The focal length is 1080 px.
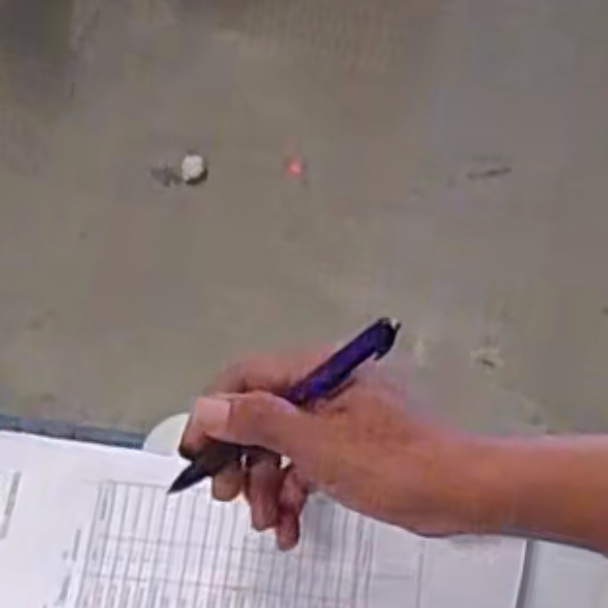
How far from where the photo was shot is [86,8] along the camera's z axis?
209.1 cm

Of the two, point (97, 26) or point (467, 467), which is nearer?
point (467, 467)

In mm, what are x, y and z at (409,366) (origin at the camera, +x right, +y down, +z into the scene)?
(156, 94, 1597)

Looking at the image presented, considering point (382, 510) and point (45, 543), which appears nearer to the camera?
point (382, 510)

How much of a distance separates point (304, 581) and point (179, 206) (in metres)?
1.539

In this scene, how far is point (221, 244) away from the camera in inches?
79.82

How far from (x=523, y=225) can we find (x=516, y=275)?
0.084 metres

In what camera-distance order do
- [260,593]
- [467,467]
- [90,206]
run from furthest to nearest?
1. [90,206]
2. [260,593]
3. [467,467]

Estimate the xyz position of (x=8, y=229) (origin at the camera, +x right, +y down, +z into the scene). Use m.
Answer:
(-0.538, -0.134, 1.977)

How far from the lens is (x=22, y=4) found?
207.3 cm

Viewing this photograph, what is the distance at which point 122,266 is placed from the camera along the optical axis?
79.93 inches

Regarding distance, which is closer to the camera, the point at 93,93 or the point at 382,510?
the point at 382,510

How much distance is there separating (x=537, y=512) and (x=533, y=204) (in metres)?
1.389

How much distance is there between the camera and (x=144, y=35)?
2.086 meters

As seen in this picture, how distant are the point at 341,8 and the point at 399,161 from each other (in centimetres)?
41.6

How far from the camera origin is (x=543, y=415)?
1.597m

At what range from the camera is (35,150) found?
6.626 ft

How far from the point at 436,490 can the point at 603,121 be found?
5.402 feet

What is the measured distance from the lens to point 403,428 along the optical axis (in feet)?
1.539

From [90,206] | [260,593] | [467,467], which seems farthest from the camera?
[90,206]

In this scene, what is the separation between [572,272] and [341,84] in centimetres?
62.8

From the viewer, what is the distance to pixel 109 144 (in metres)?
2.042

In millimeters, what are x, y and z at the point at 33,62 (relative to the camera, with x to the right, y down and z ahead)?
(-503, -446, 2050)
